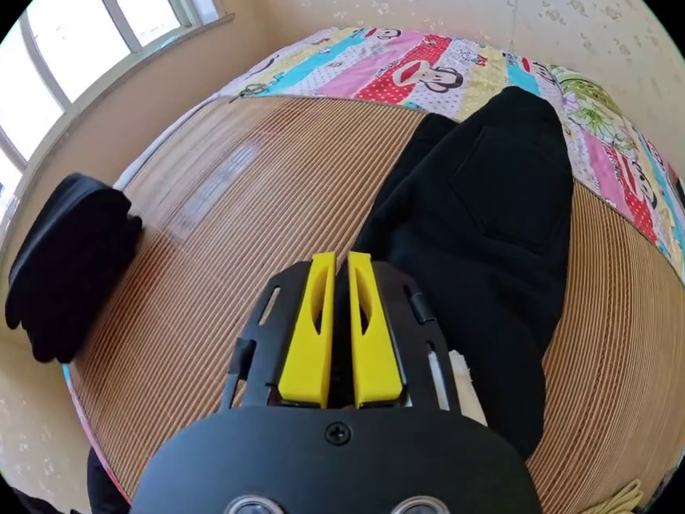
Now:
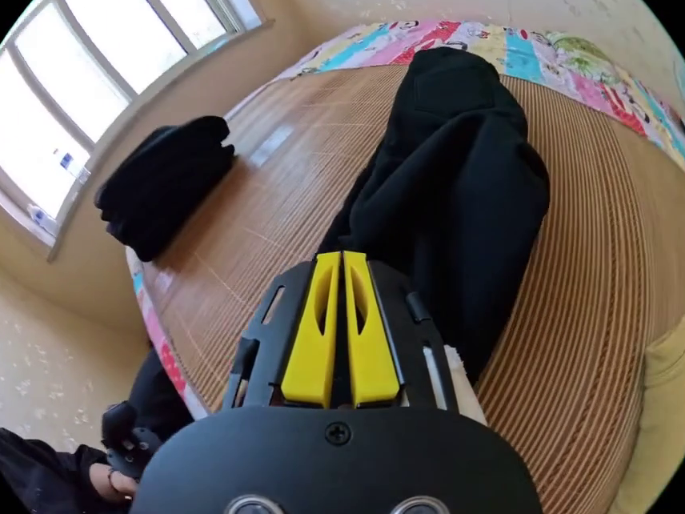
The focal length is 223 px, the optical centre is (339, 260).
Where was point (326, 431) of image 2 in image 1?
on the gripper
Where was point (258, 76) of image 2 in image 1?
[206, 82]
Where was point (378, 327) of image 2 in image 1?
moved
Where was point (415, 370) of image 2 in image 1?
on the gripper
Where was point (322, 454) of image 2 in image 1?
on the gripper
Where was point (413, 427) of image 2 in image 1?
on the gripper
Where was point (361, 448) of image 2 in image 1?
on the gripper
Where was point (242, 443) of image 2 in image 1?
on the gripper
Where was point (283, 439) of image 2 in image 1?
on the gripper
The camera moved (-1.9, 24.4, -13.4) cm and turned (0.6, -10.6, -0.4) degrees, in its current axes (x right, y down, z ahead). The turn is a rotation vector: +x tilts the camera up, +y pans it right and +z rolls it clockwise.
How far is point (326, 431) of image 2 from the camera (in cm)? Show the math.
Same point in image 1: it moves with the camera, so can't triangulate
Depth by eye ~ 4.4 cm
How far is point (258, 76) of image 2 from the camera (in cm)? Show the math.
Same point in image 1: (206, 82)
Lens distortion: too large to triangulate
Depth by eye ~ 112.2 cm
